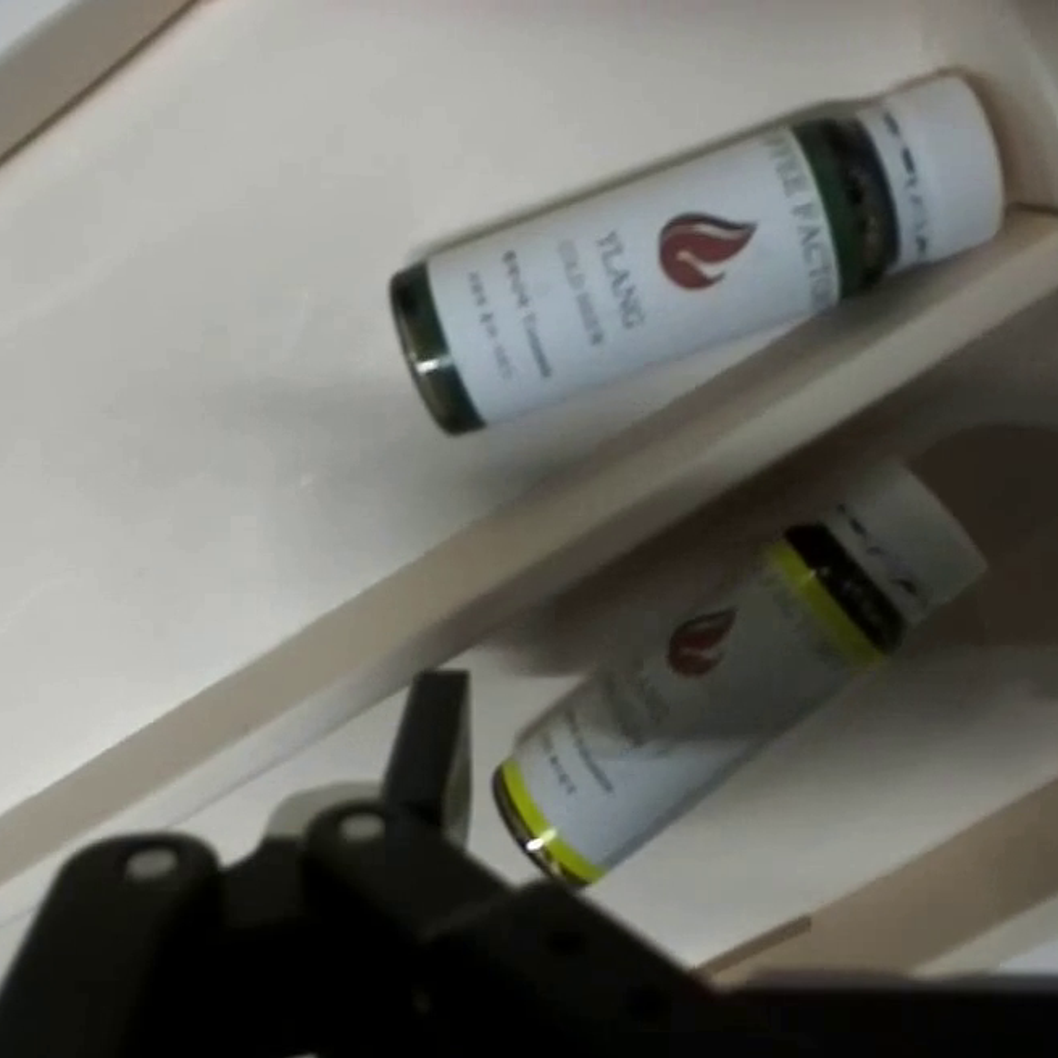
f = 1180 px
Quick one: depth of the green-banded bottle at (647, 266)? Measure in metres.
Approx. 0.14 metres

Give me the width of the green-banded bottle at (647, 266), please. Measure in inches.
Approx. 1 inch

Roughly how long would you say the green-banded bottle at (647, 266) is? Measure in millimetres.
Approx. 77 millimetres

